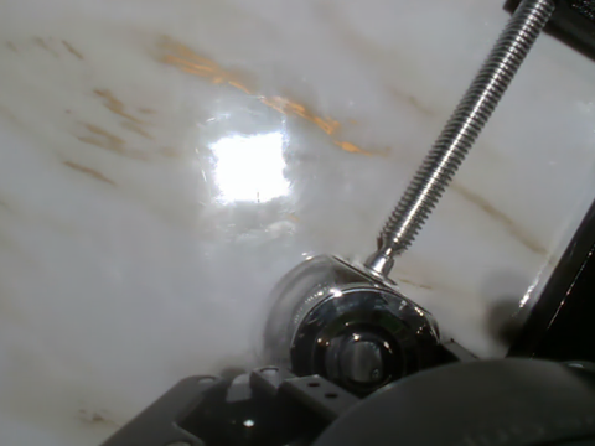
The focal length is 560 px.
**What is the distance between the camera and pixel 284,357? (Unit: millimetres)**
279

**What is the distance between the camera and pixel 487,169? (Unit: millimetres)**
291

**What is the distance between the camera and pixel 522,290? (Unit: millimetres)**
291

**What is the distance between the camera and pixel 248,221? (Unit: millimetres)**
285

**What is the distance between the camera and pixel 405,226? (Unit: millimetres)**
268

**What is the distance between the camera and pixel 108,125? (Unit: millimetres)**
283

